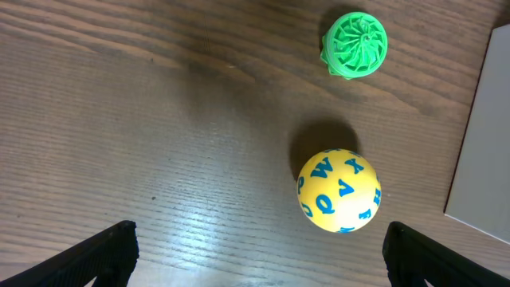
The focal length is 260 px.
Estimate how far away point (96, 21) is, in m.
0.210
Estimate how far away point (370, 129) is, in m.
0.244
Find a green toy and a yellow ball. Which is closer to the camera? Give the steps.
Green toy: at (355, 40), depth: about 20.5 cm
Yellow ball: at (339, 186), depth: about 18.2 cm
Comparison: 18.2 < 20.5
Closer to the camera: yellow ball
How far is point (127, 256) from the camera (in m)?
0.090
